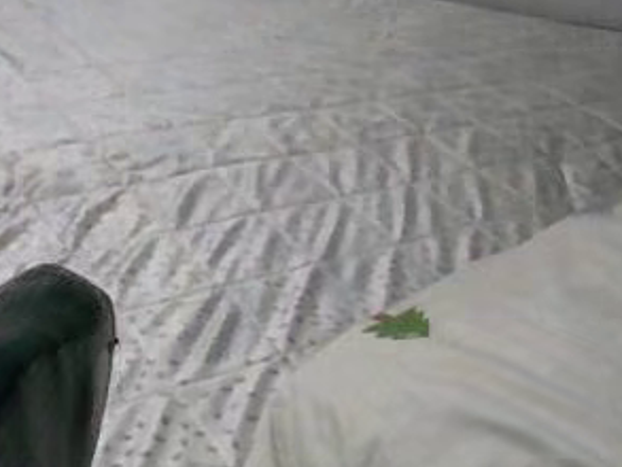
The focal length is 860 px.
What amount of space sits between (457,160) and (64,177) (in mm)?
436

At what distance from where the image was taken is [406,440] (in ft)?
1.529

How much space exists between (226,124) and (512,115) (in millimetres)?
379

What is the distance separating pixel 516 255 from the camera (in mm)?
604

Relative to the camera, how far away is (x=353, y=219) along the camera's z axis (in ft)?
2.845

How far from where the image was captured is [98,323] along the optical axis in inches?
3.87

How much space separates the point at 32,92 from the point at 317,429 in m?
0.675

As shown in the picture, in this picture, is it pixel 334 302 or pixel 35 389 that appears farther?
pixel 334 302

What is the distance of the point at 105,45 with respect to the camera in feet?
3.814

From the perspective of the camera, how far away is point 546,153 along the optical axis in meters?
1.044

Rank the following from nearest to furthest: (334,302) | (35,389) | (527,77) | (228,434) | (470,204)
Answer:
(35,389), (228,434), (334,302), (470,204), (527,77)

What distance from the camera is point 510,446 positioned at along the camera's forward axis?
44.0cm

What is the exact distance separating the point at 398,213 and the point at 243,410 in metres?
0.331

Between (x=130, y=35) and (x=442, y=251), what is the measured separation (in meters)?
0.594

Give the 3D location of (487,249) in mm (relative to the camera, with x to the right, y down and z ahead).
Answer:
(173, 17, 852)

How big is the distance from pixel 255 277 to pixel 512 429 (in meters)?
0.364

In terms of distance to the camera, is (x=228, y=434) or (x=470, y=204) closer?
(x=228, y=434)

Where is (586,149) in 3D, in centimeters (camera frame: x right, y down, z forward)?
(33.9, -10.2, 106.8)

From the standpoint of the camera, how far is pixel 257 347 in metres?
0.689

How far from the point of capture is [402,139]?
3.379ft

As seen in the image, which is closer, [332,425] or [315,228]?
[332,425]

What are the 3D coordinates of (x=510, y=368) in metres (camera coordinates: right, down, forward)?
(0.112, 0.076, 0.481)

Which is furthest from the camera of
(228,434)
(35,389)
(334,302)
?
(334,302)
